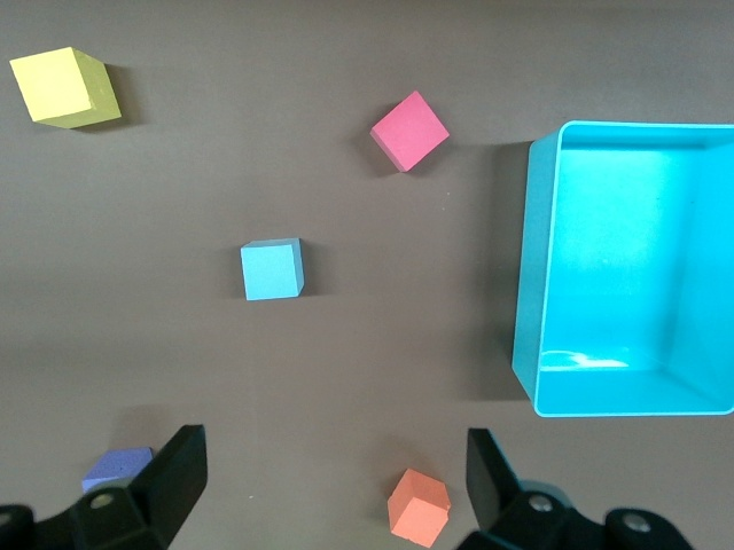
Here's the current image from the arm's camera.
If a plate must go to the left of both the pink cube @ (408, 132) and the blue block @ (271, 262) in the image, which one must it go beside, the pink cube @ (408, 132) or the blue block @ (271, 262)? the blue block
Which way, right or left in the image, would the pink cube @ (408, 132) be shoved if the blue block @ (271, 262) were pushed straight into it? right
